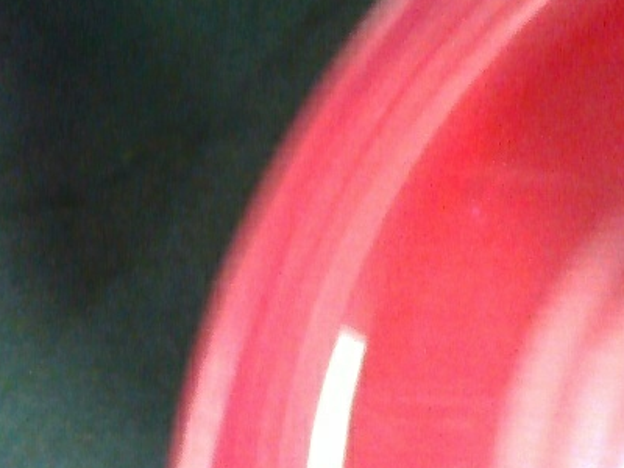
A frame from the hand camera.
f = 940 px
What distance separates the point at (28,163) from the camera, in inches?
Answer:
7.9 in
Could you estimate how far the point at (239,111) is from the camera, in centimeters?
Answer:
20.1 cm
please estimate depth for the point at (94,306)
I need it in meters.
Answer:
0.203 m
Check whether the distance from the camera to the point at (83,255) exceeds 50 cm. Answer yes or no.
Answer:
No
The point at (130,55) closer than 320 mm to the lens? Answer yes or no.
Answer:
Yes
